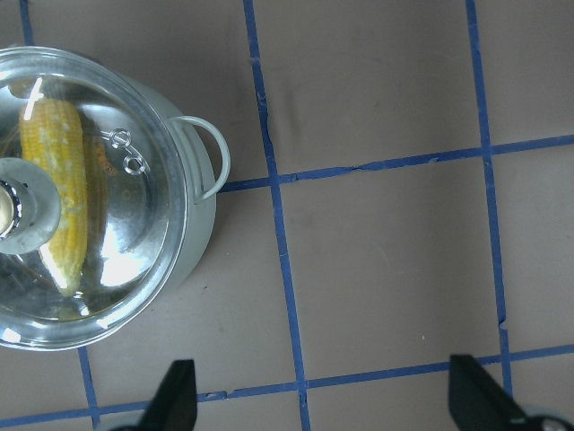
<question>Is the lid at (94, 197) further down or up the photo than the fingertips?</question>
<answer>Up.</answer>
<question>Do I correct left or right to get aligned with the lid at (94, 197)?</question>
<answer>left</answer>
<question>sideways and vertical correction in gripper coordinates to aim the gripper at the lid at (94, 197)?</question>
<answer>Left: 19.8 centimetres, then up: 4.9 centimetres.</answer>
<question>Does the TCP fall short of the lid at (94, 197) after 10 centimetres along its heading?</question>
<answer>Yes.</answer>
